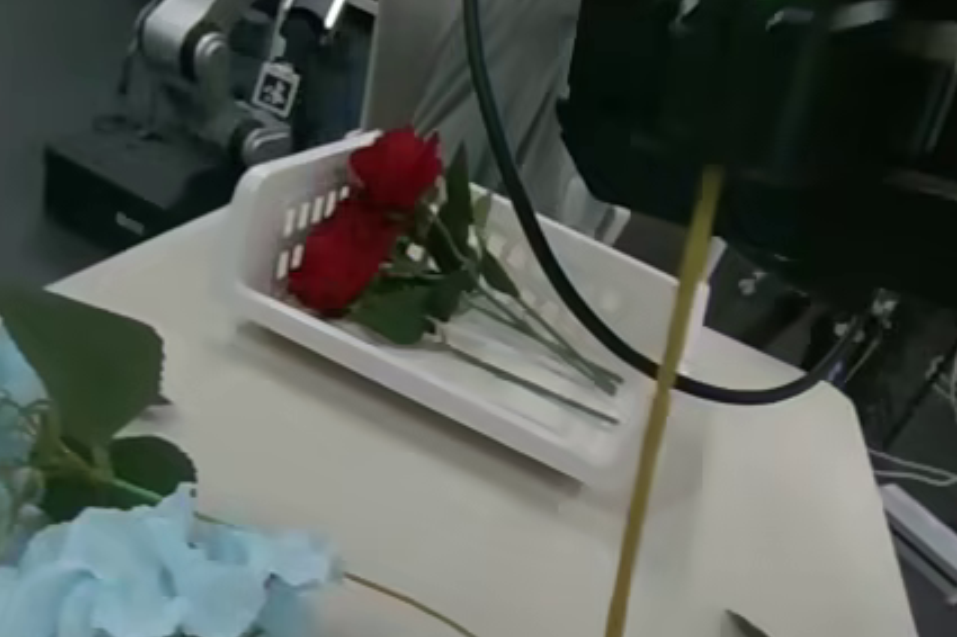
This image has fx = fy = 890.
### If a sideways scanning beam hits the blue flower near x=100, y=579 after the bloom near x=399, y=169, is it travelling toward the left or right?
left

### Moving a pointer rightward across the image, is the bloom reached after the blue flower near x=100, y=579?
yes

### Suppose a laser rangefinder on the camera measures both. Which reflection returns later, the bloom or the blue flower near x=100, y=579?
the bloom

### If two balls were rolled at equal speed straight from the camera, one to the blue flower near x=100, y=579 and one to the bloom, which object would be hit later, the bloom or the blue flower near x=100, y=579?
the bloom

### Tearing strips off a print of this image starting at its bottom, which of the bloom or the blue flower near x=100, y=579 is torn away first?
the blue flower

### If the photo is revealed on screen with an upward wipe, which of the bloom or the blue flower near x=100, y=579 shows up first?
the blue flower

